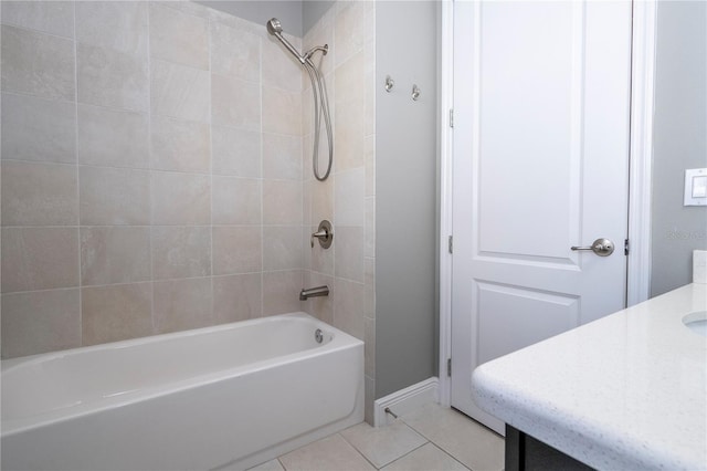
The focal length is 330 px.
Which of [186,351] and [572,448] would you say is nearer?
[572,448]

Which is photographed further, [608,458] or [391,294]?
[391,294]

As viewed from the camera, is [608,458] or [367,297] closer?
[608,458]

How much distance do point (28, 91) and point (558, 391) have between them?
2131 millimetres

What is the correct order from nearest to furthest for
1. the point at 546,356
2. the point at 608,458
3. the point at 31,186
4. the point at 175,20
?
the point at 608,458 < the point at 546,356 < the point at 31,186 < the point at 175,20

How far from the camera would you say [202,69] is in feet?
5.93

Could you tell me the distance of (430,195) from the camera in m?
1.81

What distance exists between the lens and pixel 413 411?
5.75ft

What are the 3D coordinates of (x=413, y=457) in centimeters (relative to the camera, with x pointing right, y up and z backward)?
(26, -95, -140)

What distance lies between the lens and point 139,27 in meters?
1.65

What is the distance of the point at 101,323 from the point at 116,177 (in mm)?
726

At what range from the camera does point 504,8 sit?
4.85 ft

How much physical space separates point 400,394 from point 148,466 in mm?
1129

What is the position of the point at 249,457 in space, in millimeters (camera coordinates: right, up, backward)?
(-429, -910, -1338)

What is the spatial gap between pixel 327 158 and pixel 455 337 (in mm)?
1246

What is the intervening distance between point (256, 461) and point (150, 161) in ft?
4.96

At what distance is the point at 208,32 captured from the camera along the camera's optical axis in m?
1.82

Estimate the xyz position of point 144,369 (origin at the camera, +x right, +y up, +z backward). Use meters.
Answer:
(-1.06, -0.68, -1.65)

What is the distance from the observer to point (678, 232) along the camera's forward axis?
103 centimetres

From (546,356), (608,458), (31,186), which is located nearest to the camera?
(608,458)

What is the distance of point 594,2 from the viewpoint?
1202 millimetres

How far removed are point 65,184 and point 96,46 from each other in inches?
26.5

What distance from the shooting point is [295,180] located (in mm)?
2150
